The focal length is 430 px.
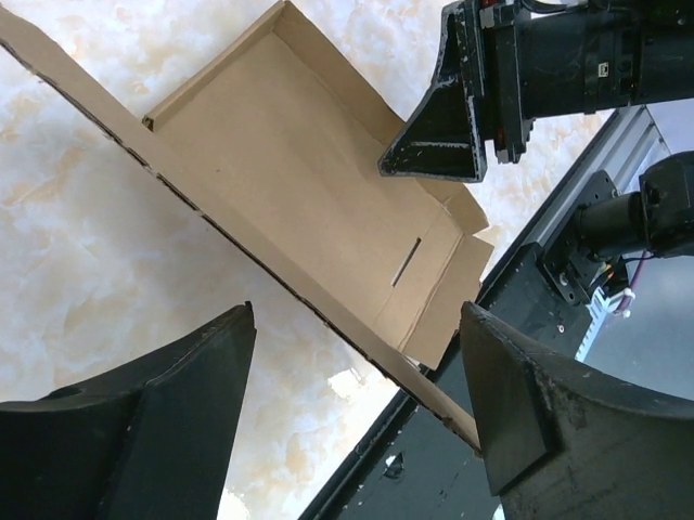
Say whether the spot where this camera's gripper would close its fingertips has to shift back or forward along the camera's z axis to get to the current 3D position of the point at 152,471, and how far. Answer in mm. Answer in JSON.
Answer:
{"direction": "back", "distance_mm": 72}

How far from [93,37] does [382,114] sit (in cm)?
19.9

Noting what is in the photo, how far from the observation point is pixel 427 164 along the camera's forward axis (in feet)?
0.957

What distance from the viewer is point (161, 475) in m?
0.080

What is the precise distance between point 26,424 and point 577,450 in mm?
79

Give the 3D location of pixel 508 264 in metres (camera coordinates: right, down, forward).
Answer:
(0.154, 0.004, 0.420)

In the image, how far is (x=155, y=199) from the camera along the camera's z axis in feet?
0.836

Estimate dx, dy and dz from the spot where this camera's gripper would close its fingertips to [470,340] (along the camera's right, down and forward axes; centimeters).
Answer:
(3.7, 0.6, -1.4)

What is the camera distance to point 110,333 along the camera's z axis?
0.754 feet

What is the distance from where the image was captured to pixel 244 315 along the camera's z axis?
0.452 ft

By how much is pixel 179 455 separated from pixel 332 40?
1.128ft

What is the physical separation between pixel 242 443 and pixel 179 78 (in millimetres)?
236

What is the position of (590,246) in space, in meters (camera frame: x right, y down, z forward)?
(0.262, -0.016, 0.463)

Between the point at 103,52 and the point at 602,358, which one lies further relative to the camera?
the point at 602,358

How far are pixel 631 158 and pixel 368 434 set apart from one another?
0.547 m

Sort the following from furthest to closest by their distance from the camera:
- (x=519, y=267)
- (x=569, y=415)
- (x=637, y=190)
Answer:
(x=637, y=190) → (x=519, y=267) → (x=569, y=415)

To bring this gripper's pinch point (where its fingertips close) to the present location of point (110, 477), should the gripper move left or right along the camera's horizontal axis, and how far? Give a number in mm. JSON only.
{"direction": "left", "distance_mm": 39}

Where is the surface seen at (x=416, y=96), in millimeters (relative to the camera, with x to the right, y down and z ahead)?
(59, -151, 389)

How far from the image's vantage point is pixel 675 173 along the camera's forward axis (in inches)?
14.81

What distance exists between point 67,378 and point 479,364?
0.208 meters

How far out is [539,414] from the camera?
0.083m

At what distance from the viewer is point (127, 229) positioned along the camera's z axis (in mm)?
243

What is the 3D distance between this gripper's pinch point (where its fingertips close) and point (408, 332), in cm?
19.5

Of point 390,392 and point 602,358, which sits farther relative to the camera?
point 602,358

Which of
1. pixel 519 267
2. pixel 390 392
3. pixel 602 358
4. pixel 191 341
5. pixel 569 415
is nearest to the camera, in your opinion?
pixel 569 415

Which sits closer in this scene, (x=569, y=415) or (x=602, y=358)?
(x=569, y=415)

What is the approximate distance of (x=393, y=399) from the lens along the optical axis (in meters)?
0.317
